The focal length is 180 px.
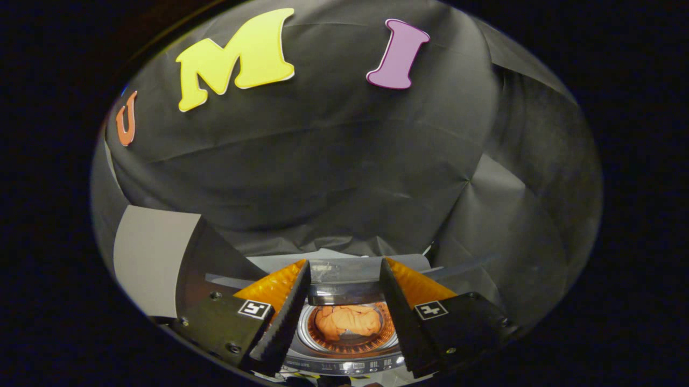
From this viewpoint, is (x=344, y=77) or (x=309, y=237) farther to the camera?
(x=309, y=237)

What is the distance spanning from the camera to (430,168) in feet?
1.912

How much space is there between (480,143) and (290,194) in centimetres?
74.0

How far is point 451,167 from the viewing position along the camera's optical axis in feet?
1.796

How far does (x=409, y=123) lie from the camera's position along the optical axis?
49.2 cm

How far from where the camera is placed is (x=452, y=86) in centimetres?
34.4

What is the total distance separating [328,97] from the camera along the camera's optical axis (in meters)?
0.386

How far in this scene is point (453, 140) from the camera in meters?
0.483

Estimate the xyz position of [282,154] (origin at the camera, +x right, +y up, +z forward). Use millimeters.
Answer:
(-207, 165, 507)

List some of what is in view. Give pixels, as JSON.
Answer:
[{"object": "grey top-loading washing machine", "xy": [344, 364]}]

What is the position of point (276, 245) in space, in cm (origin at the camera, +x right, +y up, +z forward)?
(-46.7, -33.8, 104.3)

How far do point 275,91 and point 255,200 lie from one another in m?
0.488

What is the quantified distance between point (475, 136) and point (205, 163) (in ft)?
3.001

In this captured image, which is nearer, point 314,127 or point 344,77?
point 344,77

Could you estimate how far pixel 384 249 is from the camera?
39.10 inches

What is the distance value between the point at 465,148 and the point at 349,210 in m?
0.582

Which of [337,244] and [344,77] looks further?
[337,244]

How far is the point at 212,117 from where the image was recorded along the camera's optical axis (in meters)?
0.318
